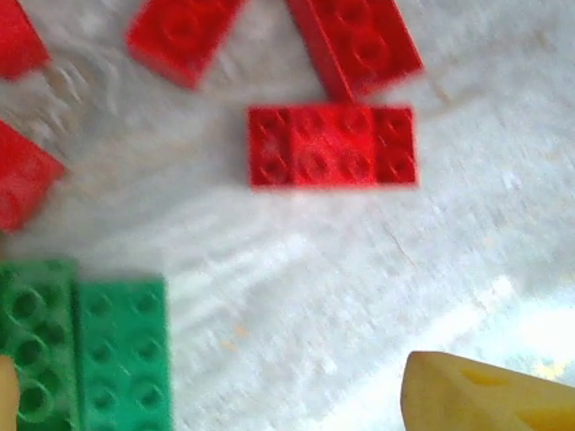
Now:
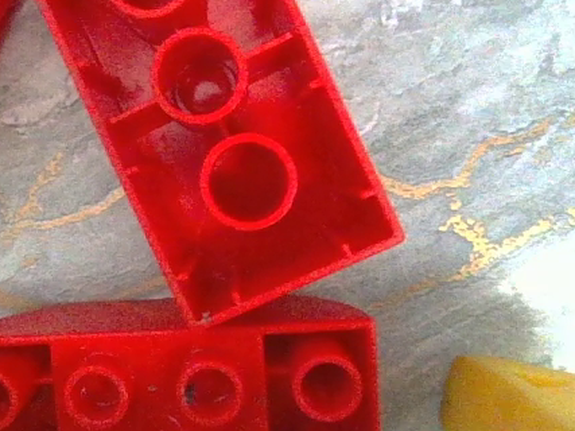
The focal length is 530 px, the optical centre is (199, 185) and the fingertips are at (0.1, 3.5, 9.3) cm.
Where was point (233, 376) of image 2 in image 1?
[367, 119]
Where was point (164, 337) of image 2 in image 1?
[338, 105]
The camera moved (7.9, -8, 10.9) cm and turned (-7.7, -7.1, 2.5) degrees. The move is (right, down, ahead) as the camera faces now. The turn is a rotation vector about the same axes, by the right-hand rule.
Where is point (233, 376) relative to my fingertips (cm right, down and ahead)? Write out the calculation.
In image 1: (367, 119)
Lens distortion: small
Corrected for the turn = (367, 119) rotated by (7.7, 7.1, -2.5) degrees = (444, 30)
Parallax in y = 30 - 376 = -346 px
Pixels from centre = 30 - 185 = -155 px
Depth = (focal length * move down - pixels from centre * move ahead) / parallax = (530 * (-8) - (-155) * 10.9) / (-346) = (-4240 - (-1689.5)) / (-346) = -2550.5 / (-346) = 7.4 cm
Right of the camera = (x - centre x) * depth / focal length = (233 - 199) * 7.4 / 530 = 0.5 cm
Down from the camera = (y - centre y) * depth / focal length = (376 - 185) * 7.4 / 530 = 2.7 cm
From the fingertips = (right, down, depth) - fingertips = (0.5, 2.7, 7.4) - (0.1, 3.5, 9.3) = (0.4, -0.8, -1.9) cm
If I closed now, would that point be between the fingertips? maybe
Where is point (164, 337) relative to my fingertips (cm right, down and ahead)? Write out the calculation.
In image 1: (338, 105)
Lens distortion: small
Corrected for the turn = (338, 105) rotated by (7.7, 7.1, -2.5) degrees = (411, 17)
Parallax in y = 17 - 337 = -320 px
Pixels from centre = 17 - 185 = -168 px
Depth = (focal length * move down - pixels from centre * move ahead) / parallax = (530 * (-8) - (-168) * 10.9) / (-320) = (-4240 - (-1831.2)) / (-320) = -2408.8 / (-320) = 7.5 cm
Right of the camera = (x - centre x) * depth / focal length = (164 - 199) * 7.5 / 530 = -0.5 cm
Down from the camera = (y - centre y) * depth / focal length = (337 - 185) * 7.5 / 530 = 2.2 cm
From the fingertips = (right, down, depth) - fingertips = (-0.5, 2.2, 7.5) - (0.1, 3.5, 9.3) = (-0.6, -1.3, -1.8) cm
If I closed now, would that point be between the fingertips? no
